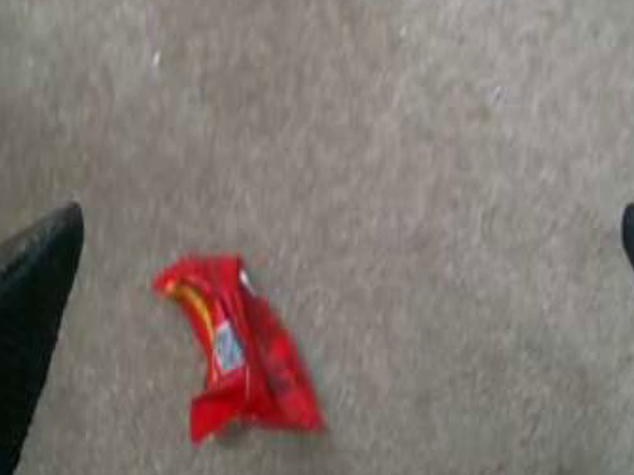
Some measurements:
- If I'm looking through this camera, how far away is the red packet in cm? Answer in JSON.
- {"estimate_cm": 23.2}
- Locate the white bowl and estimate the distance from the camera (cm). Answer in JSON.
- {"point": null, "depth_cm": null}
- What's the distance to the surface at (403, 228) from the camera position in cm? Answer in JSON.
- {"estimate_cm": 28.2}
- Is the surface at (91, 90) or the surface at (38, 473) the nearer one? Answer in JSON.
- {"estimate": "surface at (38, 473)"}
